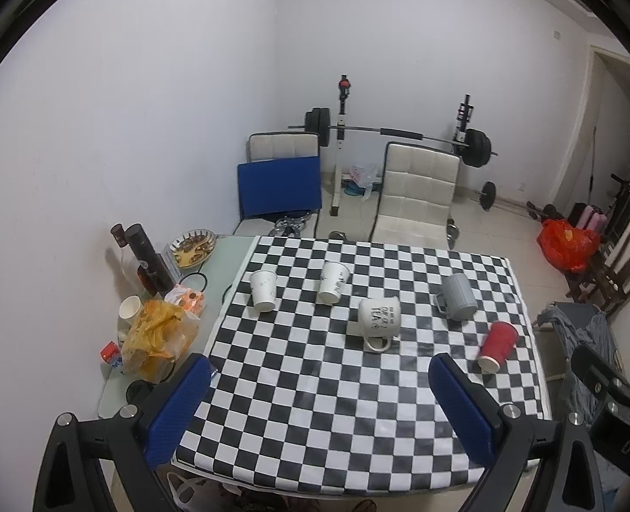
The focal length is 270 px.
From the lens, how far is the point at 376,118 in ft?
6.807

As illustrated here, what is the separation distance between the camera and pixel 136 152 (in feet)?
1.947

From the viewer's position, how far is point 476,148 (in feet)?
5.538

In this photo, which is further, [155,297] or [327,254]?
[327,254]

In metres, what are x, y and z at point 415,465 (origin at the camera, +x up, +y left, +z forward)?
(-0.408, -0.200, 0.376)

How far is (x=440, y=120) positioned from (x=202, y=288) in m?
2.323

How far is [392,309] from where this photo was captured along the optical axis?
54.8cm

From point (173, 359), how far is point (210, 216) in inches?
31.01

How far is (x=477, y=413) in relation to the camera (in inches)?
2.72

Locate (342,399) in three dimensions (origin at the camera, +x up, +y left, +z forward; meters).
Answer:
(-0.297, -0.058, 0.496)

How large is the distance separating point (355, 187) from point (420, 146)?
1.203m

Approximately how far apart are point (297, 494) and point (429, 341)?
0.463 meters

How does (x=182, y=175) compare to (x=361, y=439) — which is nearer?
(x=361, y=439)

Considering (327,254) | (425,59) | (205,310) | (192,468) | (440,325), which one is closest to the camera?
(192,468)

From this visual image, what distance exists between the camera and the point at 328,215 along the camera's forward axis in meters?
2.172

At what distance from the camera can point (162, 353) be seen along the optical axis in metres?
0.431

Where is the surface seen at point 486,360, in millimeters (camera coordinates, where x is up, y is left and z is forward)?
(-232, -395, 484)

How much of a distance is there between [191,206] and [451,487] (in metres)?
1.180

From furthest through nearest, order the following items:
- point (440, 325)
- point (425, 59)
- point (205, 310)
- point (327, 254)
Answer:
1. point (425, 59)
2. point (327, 254)
3. point (205, 310)
4. point (440, 325)

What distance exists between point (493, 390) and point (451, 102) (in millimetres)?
2298

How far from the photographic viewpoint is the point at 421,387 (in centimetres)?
50.1

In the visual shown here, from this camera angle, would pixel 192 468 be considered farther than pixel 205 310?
No

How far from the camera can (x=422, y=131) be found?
6.847ft
